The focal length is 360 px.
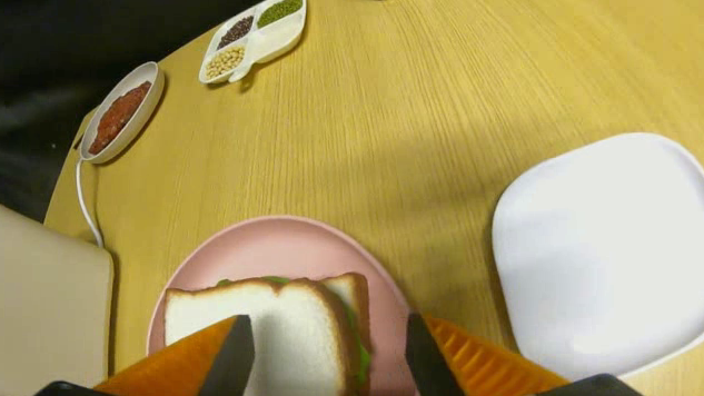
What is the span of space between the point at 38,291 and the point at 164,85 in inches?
16.16

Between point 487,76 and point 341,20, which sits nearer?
point 487,76

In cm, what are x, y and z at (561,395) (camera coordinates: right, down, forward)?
(5.7, 6.1, 7.2)

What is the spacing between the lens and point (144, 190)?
1.249ft

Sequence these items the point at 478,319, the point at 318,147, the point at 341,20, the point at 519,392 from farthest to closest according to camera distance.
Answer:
1. the point at 341,20
2. the point at 318,147
3. the point at 478,319
4. the point at 519,392

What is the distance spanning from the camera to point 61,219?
0.460 meters

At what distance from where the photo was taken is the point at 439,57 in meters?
0.285

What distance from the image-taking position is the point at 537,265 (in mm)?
175

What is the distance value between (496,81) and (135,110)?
0.500 metres

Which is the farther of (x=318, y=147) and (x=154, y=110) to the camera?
(x=154, y=110)

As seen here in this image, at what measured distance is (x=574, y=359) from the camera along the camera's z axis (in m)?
0.142

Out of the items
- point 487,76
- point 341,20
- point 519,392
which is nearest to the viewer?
point 519,392

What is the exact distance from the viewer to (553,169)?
192 millimetres

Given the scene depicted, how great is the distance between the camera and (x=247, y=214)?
0.296 metres

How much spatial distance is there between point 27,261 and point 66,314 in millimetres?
66

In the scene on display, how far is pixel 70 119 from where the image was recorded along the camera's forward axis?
2.184 feet

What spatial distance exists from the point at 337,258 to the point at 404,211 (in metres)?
0.057

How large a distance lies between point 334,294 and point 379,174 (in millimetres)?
107

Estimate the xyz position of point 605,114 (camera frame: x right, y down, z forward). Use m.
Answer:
(0.174, -0.063, 0.199)

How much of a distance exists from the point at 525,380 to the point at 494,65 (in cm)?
25.6

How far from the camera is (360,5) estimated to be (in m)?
0.373

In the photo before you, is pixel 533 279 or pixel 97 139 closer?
pixel 533 279

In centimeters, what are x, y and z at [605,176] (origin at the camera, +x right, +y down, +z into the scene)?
(14.6, -1.2, 17.3)
